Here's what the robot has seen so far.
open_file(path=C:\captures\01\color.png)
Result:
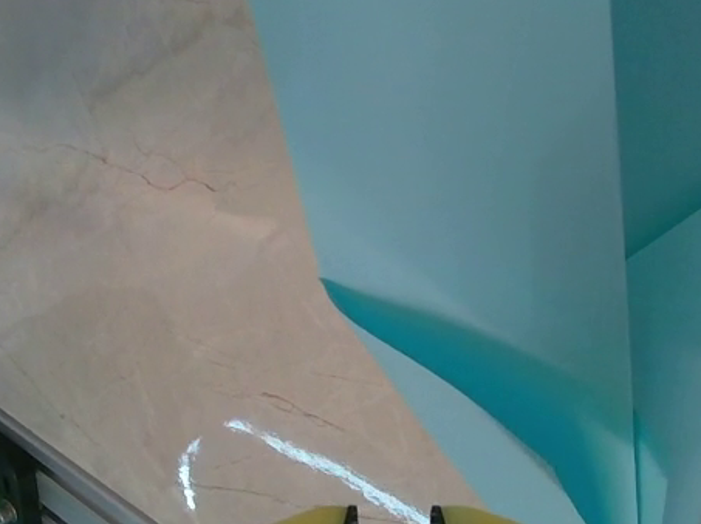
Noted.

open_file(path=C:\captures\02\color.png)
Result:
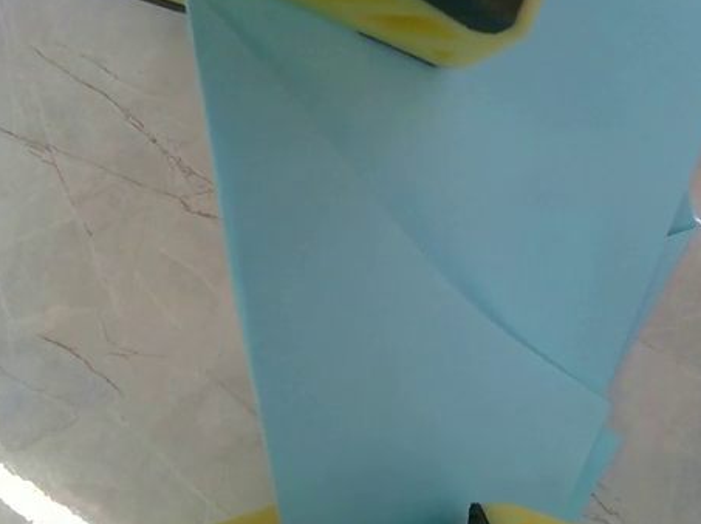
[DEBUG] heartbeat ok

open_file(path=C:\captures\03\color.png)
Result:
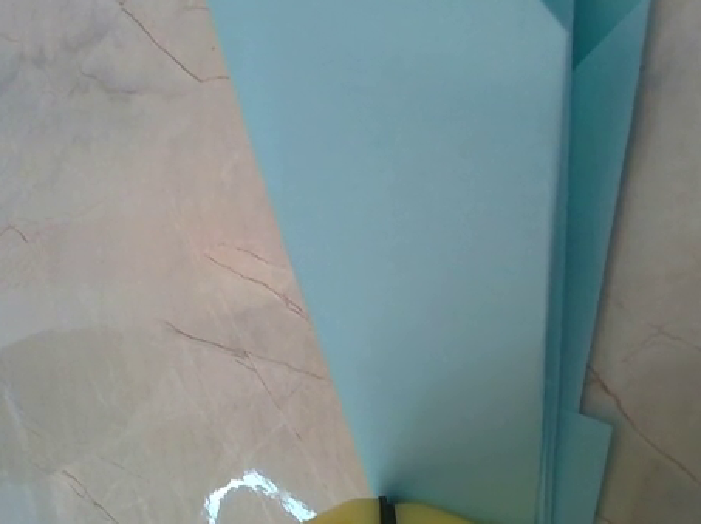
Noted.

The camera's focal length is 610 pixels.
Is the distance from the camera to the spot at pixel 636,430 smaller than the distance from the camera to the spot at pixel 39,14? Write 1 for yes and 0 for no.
1

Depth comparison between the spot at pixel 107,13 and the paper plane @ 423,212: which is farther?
It would be the spot at pixel 107,13.

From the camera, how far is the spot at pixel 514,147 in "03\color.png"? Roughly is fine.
Its depth is about 71 mm.

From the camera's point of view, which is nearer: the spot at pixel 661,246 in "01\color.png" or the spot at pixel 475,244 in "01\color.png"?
The spot at pixel 661,246 in "01\color.png" sits closer.

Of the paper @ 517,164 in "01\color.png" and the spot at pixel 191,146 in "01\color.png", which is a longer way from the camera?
The spot at pixel 191,146 in "01\color.png" sits farther back.

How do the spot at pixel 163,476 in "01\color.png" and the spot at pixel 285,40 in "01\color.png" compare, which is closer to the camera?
The nearer one is the spot at pixel 285,40 in "01\color.png".

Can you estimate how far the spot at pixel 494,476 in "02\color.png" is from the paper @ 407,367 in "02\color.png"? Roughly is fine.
Looks like 26 mm.

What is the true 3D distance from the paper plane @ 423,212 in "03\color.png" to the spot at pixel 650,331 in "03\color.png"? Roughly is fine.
About 31 mm.

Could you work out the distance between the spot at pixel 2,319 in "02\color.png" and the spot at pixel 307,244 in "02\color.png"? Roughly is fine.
Roughly 58 mm.

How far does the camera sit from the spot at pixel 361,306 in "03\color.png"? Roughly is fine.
89 mm.

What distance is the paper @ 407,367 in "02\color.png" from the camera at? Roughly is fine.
I'd estimate 112 mm.

